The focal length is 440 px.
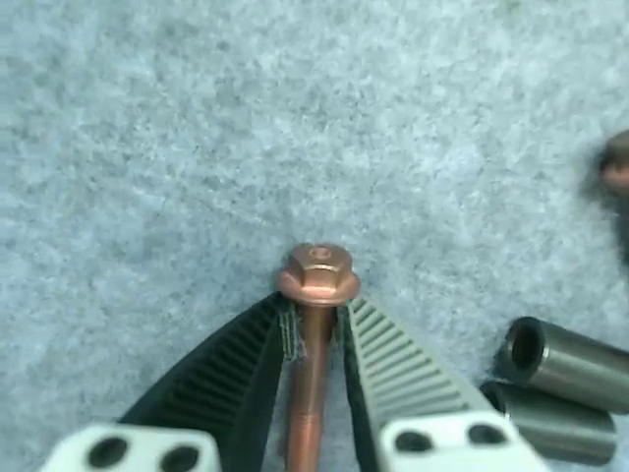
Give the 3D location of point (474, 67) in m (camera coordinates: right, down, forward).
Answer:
(0.038, -0.040, 0.106)

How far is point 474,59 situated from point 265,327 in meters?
0.08

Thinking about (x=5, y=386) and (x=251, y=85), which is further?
(x=5, y=386)

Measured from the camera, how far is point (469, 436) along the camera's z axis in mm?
75

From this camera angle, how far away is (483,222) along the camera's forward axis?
116mm

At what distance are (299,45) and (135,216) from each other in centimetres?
5.9

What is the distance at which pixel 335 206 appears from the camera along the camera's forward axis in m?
0.11

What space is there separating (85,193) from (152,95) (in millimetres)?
30

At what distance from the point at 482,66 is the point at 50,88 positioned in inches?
4.04

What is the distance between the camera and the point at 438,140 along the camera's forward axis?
0.11 metres

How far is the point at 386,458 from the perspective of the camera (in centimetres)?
7.1

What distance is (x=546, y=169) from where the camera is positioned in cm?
11.3

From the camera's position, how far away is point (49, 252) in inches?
4.59

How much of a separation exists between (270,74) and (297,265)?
46 mm

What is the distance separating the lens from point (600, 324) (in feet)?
0.41

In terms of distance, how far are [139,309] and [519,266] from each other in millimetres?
104

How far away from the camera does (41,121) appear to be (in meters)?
0.11

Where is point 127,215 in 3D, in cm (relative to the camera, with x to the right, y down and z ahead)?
(-4.8, -0.5, 11.4)

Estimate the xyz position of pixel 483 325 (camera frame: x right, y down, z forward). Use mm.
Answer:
(47, 25, 125)
